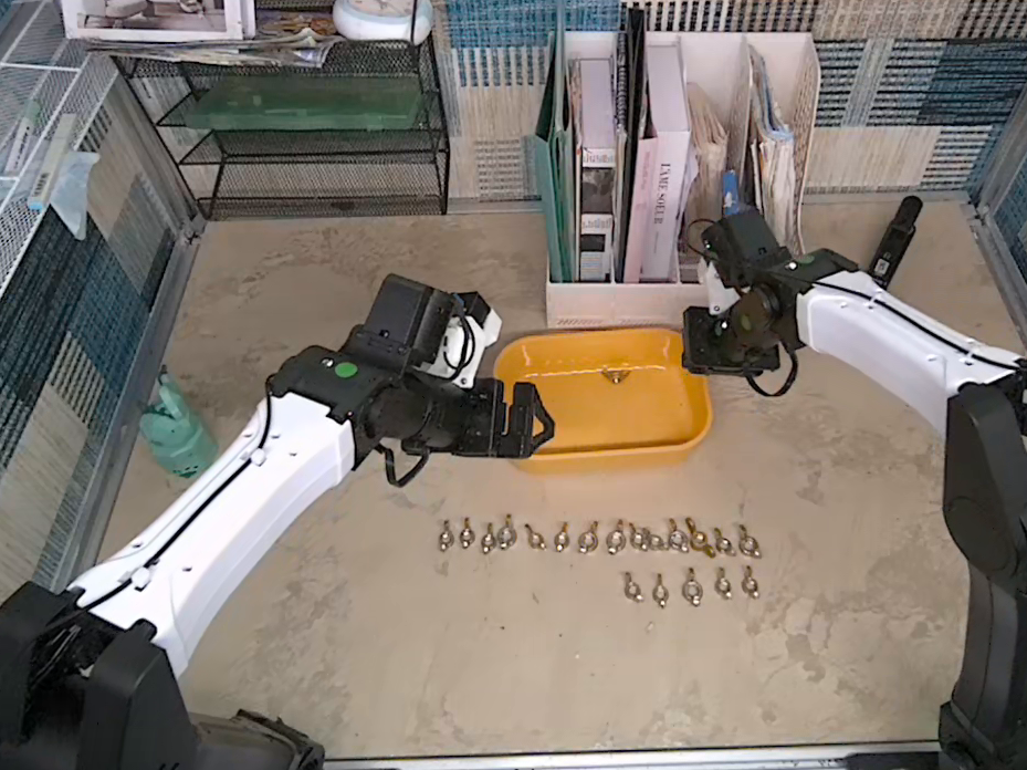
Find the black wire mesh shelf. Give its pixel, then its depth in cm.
(360, 128), 94.7 cm
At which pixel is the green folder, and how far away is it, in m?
(555, 141), 0.864 m
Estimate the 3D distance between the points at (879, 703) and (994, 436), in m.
0.428
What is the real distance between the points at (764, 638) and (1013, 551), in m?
0.394
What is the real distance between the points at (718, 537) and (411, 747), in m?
0.371
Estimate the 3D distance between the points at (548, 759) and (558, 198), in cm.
55.4
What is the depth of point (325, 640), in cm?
85.1
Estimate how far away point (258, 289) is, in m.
1.145
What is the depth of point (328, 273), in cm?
116.4
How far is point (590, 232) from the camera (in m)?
1.034
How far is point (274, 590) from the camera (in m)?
0.885
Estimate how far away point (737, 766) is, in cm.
78.9
